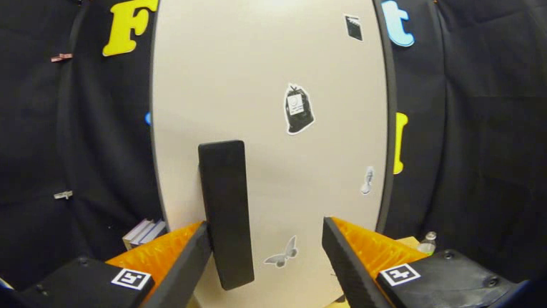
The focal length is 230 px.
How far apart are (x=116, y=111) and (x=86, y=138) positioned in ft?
0.697

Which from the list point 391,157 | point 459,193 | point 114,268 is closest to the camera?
point 114,268

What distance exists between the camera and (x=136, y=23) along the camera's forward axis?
716 millimetres

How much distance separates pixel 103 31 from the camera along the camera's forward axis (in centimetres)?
70.0

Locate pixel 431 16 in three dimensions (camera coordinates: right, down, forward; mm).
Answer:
(843, -772, 800)

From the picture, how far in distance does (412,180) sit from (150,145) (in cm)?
116.0

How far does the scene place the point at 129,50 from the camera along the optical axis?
74.1 centimetres

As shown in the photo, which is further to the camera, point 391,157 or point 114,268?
point 391,157

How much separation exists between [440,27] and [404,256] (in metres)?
1.335

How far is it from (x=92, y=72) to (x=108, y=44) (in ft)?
0.525

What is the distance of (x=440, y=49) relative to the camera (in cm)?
83.5

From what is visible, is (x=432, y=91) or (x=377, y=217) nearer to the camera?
(x=377, y=217)

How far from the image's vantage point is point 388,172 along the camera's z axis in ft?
1.227

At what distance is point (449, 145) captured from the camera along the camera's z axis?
0.908 metres

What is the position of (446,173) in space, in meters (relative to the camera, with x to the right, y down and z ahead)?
(0.852, 0.146, 0.930)

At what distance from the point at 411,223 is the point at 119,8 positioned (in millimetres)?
1874

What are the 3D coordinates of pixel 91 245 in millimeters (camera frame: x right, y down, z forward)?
(-871, 560, 804)

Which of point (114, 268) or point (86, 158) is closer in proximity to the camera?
point (114, 268)

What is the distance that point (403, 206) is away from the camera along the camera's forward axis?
1.009 meters

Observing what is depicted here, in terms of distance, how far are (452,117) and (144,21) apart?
1489 millimetres

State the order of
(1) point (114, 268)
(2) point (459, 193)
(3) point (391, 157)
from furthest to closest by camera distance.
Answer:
(2) point (459, 193) → (3) point (391, 157) → (1) point (114, 268)

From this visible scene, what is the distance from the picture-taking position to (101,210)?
2.703 ft

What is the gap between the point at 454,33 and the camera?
0.736m
